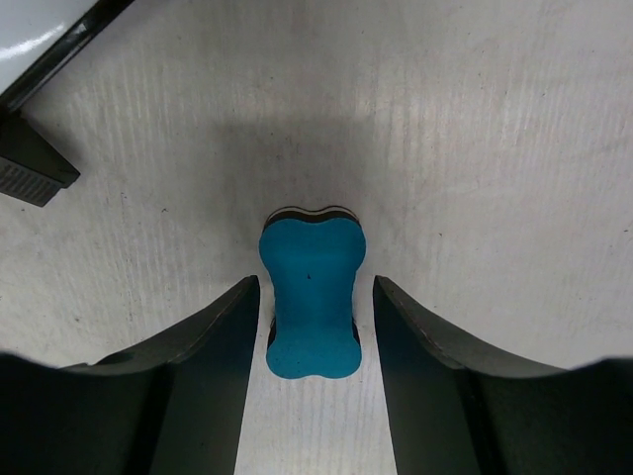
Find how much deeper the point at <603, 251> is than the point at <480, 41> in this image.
Roughly 2.9 centimeters.
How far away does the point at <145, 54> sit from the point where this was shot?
Roughly 13.8 centimeters.
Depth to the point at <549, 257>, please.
Roughly 16.9 centimeters.
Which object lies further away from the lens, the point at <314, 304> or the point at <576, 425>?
The point at <314, 304>.
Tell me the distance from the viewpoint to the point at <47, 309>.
Roughly 17.3 centimeters.
